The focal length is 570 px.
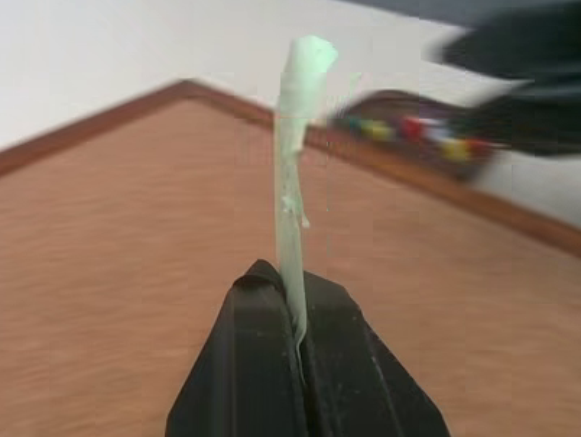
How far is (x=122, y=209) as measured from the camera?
0.24 metres

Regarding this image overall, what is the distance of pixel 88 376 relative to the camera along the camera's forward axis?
0.17 metres

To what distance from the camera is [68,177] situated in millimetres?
259

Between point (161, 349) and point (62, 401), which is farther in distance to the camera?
point (161, 349)

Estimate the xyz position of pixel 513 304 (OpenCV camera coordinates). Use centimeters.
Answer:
(8.2, 3.2, 21.6)

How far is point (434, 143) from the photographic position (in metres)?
0.32

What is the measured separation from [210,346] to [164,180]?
203mm

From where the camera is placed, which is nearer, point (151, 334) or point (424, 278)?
point (151, 334)

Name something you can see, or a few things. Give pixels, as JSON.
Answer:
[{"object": "note", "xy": [289, 177]}]

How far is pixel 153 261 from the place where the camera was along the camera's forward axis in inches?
8.46

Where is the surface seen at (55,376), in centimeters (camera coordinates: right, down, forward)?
(-7.1, 4.8, 16.5)

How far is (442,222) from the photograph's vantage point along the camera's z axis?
25.8cm

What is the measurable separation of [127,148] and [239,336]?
237 millimetres

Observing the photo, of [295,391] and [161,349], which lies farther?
[161,349]

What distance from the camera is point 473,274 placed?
0.751 feet

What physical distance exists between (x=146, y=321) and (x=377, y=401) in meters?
0.14

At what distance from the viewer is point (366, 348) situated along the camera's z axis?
2.83 inches
